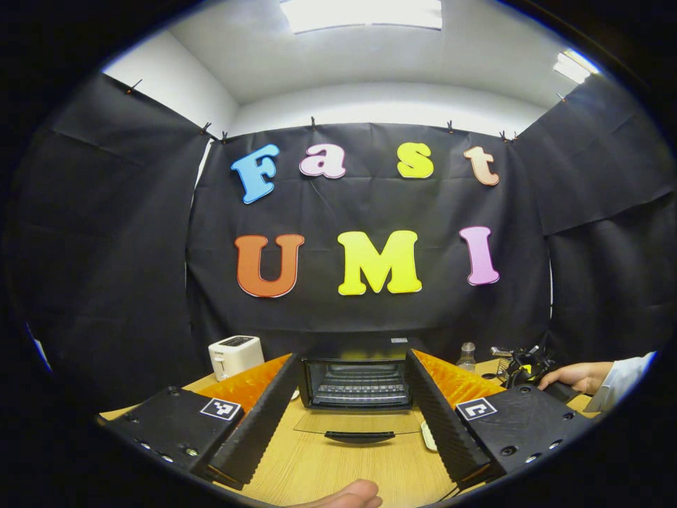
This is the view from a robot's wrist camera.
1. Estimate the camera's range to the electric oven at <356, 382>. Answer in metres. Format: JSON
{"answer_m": 0.55}
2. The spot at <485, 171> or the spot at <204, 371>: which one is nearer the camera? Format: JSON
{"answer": "spot at <204, 371>"}
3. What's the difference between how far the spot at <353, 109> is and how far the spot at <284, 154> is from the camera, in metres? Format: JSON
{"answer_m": 0.29}
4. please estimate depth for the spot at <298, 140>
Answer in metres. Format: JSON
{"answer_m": 1.03}
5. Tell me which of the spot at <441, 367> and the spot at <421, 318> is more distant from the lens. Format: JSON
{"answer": "spot at <421, 318>"}
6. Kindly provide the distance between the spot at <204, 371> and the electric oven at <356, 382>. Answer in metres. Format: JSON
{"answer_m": 0.73}
